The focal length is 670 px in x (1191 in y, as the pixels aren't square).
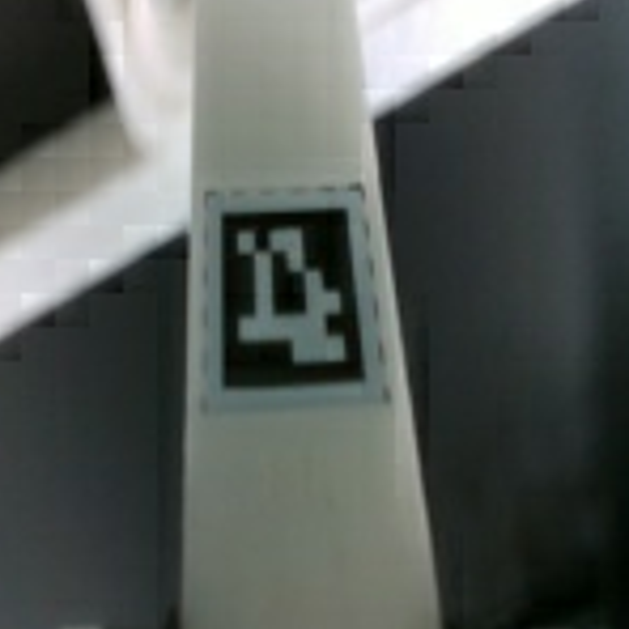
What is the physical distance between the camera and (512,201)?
12.56 inches

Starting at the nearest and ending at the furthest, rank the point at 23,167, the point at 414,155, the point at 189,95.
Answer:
the point at 189,95 → the point at 23,167 → the point at 414,155

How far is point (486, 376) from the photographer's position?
0.366m

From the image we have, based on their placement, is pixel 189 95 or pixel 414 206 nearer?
pixel 189 95

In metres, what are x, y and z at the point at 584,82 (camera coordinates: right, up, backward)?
(0.115, 0.056, -0.299)

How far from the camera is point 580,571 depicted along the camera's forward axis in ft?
1.518

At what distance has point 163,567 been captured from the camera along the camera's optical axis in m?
0.383

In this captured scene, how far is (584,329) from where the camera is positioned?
0.365m

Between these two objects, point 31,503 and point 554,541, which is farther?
point 554,541

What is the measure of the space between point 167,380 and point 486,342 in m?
0.164

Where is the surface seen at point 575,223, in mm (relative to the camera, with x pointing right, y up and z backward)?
(124, 25, -332)

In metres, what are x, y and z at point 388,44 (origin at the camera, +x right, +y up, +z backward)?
(0.026, 0.054, -0.240)

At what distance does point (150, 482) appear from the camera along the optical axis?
35.2 centimetres

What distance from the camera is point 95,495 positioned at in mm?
348

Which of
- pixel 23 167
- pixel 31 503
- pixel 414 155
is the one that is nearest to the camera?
pixel 23 167

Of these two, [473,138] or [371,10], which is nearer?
[371,10]

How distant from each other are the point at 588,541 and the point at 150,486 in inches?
11.12

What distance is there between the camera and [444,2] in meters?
0.238

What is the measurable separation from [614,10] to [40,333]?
0.849ft

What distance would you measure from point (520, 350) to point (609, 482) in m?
0.107

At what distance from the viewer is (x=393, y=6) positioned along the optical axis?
23.5 cm

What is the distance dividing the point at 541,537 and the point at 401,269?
0.589 feet

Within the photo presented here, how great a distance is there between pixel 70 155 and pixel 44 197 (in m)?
0.014
